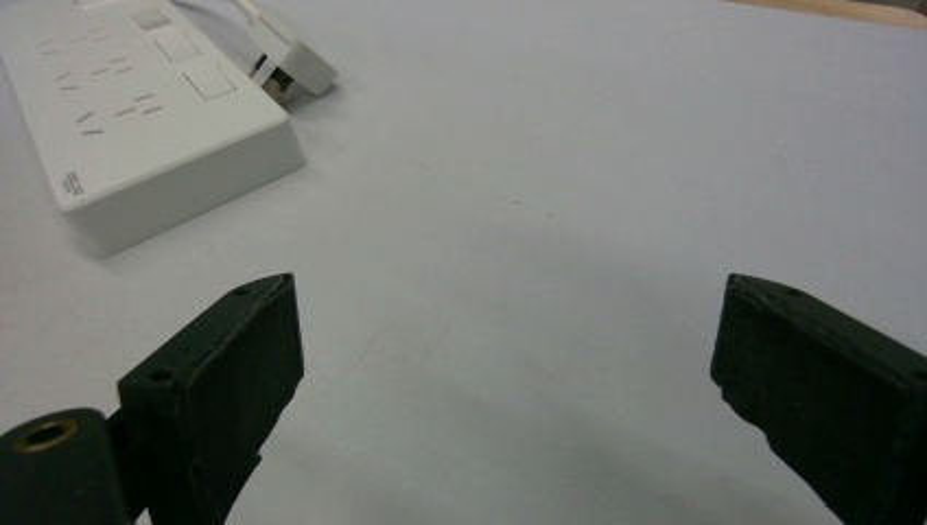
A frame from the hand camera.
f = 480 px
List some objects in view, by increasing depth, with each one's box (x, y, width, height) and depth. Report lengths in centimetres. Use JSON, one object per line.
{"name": "white power strip", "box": [0, 0, 304, 256], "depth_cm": 18.9}
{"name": "white USB connector", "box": [236, 0, 101, 103], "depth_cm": 21.9}

